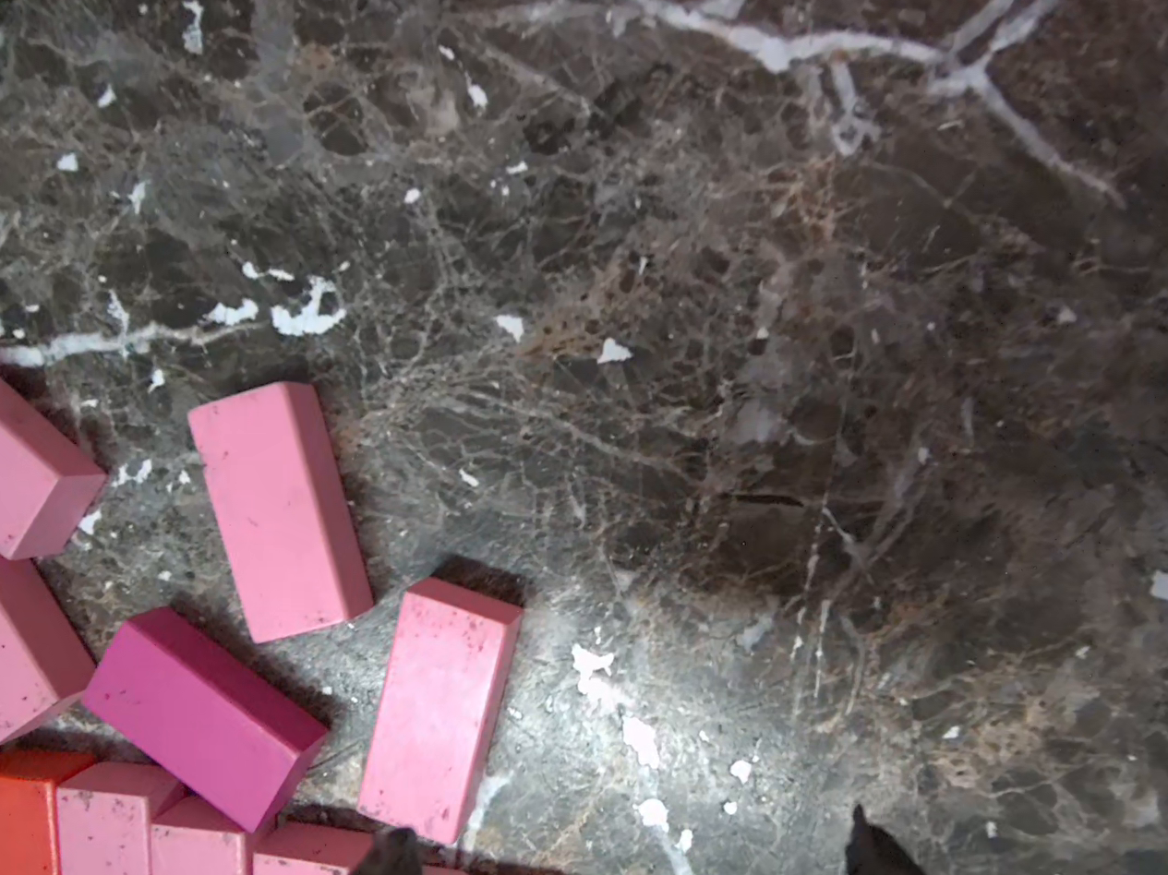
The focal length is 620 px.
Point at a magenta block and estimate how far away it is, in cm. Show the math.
Location: (172, 691)
Endpoints: (111, 645), (296, 787)
Size in pixels = sqrt((296 - 111)^2 + (787 - 645)^2) = 233 px
Actual size: about 6.3 cm
Distance = focal length * actual size / size in pixels = 620 * 6.3 / 233 = 16.8 cm
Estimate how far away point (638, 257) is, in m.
0.16
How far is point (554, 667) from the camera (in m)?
0.18
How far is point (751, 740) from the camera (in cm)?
17.2
